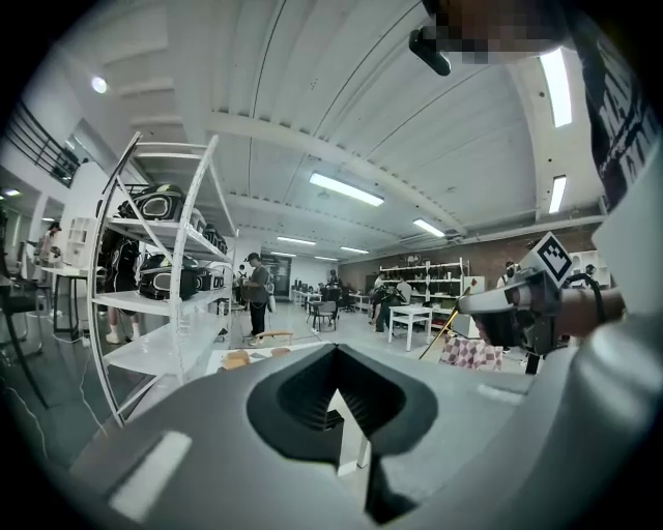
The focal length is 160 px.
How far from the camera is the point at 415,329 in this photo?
3.68m

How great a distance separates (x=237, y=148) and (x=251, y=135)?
0.60 meters

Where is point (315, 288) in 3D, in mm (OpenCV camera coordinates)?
(-539, 760, 5119)

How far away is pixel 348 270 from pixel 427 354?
3739 mm

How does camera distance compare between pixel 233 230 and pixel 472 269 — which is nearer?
pixel 233 230

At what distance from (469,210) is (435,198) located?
1058 mm

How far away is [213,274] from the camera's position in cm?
160.3

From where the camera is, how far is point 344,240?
5.29 m

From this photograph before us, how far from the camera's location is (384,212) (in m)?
3.34

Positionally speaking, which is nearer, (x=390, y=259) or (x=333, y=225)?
(x=333, y=225)

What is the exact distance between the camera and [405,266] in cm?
469.0

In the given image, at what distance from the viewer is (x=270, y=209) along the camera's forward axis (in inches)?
125.37

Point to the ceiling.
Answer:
[310, 83]

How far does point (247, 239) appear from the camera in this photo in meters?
5.04

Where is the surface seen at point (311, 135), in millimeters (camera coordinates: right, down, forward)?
(-237, -1517, 1500)

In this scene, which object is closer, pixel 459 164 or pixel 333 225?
pixel 459 164

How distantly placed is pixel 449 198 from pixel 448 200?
0.07 meters

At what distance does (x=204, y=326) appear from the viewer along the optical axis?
1394 mm
